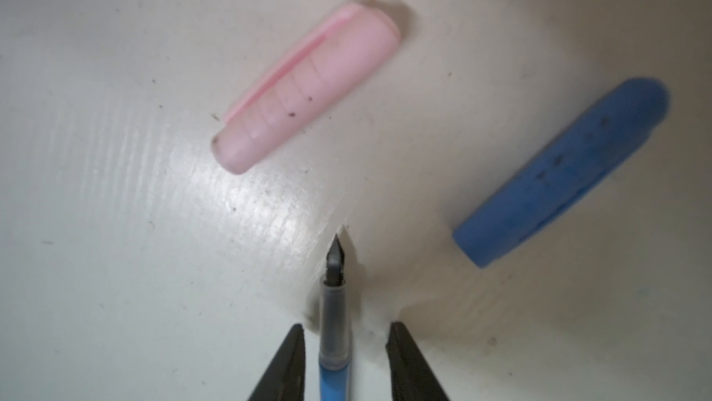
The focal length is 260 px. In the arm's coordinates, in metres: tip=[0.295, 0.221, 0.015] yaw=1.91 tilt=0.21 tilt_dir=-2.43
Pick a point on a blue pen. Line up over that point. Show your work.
Blue pen: at (334, 309)
Going straight down, the gripper lands at: (344, 336)
Error right in the picture ≈ -0.004 m
Error up in the picture ≈ 0.010 m
Picture right, in the arm's axes = (cos(yaw), sin(yaw)) = (cos(1.91), sin(1.91)) = (-0.333, 0.943)
Picture up, in the arm's axes = (-sin(yaw), cos(yaw)) = (-0.943, -0.333)
Move = error right × picture right + error up × picture up = -0.004 × (-0.333, 0.943) + 0.010 × (-0.943, -0.333) = (-0.008, -0.007) m
Goal = tip + move = (0.295, 0.221) + (-0.008, -0.007) = (0.287, 0.214) m
Distance to move = √((-0.008)² + (-0.007)²) = 0.011 m
Lined up already (within 0.02 m)? 0.011 < 0.02, so yes
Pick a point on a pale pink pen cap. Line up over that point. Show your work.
Pale pink pen cap: at (341, 52)
Going straight down, the gripper lands at: (344, 336)
Error right in the picture ≈ 0.000 m
Error up in the picture ≈ 0.087 m
Picture right, in the arm's axes = (cos(yaw), sin(yaw)) = (cos(1.91), sin(1.91)) = (-0.333, 0.943)
Picture up, in the arm's axes = (-sin(yaw), cos(yaw)) = (-0.943, -0.333)
Move = error right × picture right + error up × picture up = 0.000 × (-0.333, 0.943) + 0.087 × (-0.943, -0.333) = (-0.082, -0.029) m
Goal = tip + move = (0.295, 0.221) + (-0.082, -0.029) = (0.213, 0.192) m
Distance to move = √((-0.082)² + (-0.029)²) = 0.087 m
Lined up already (within 0.02 m)? 0.087 ≥ 0.02, so no
